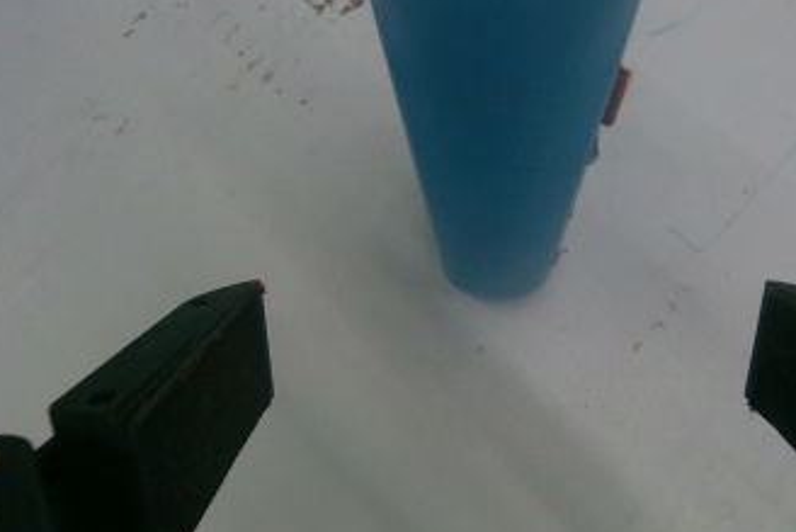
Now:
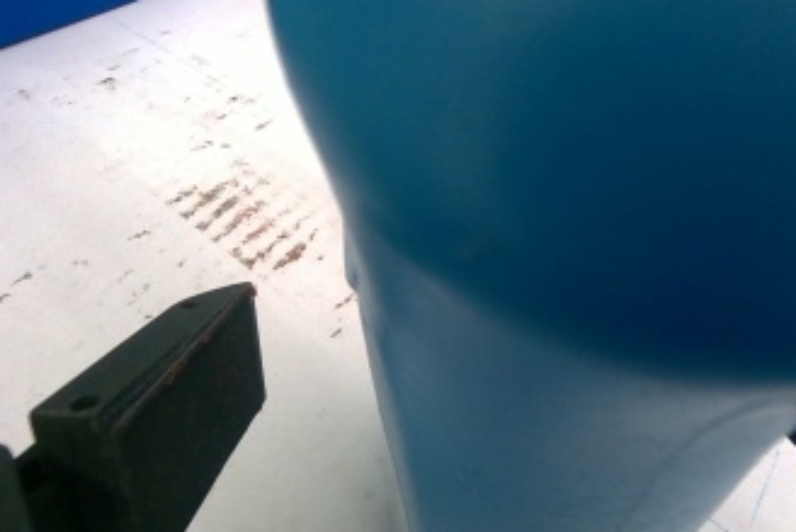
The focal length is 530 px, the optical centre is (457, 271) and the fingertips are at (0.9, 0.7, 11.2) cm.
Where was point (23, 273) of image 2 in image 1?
[139, 12]
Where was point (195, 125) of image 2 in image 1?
out of view
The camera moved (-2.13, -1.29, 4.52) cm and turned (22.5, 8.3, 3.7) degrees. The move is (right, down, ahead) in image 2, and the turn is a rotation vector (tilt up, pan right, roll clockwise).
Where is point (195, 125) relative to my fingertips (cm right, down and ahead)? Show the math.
In image 1: out of view, so can't triangulate
Depth by eye: about 27.6 cm
Right of the camera: about -13.8 cm
Down from the camera: about -7.7 cm
Offset = (right, down, depth) - fingertips = (-13.8, -7.7, 27.6) - (0.9, 0.7, 11.2) = (-14.7, -8.4, 16.4) cm
If I closed now, would that point be between the fingertips? no
